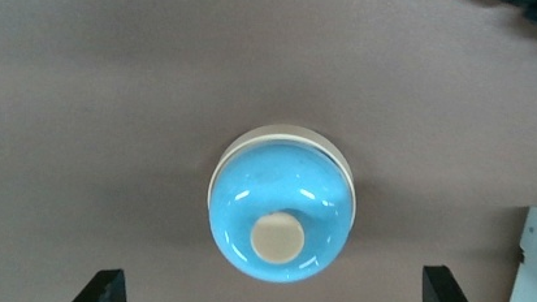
In the camera on the hand, the blue bell near <280, 203> is how much up or down from the gripper center line?
1.5 centimeters up

Approach-axis distance from fingertips to the blue bell near <280, 203>, please.
about 2.7 centimeters

Looking at the image, how far left or right of the fingertips is the blue bell near <280, 203>?
0.1 centimeters to the right

